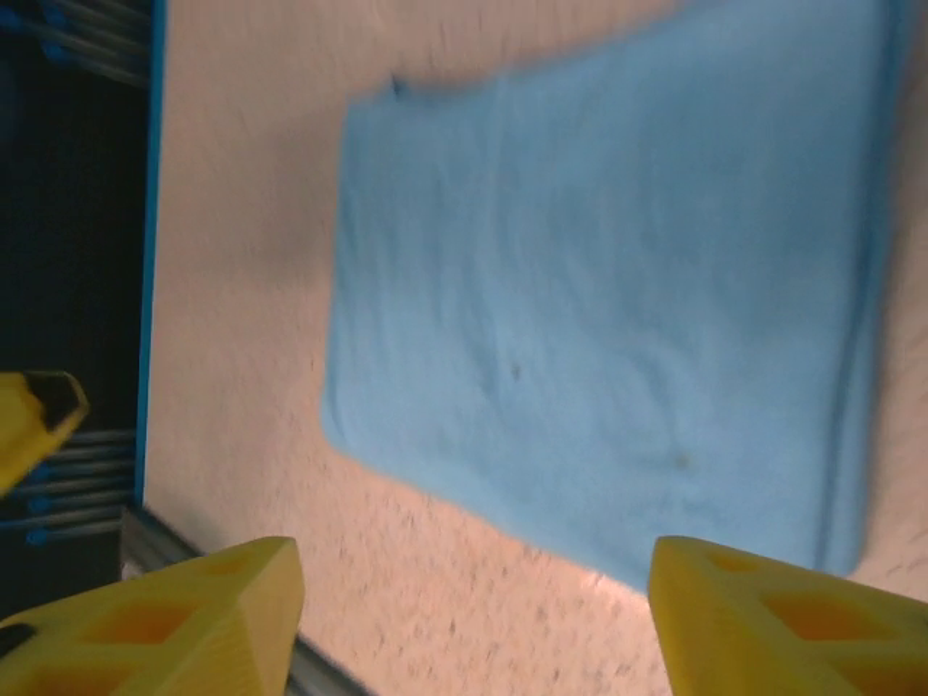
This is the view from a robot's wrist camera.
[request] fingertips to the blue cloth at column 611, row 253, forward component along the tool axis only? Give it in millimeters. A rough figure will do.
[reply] around 137 millimetres
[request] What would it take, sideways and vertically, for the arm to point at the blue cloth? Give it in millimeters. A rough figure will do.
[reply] right by 52 millimetres, then up by 13 millimetres
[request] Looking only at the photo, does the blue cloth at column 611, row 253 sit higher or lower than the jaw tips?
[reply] higher
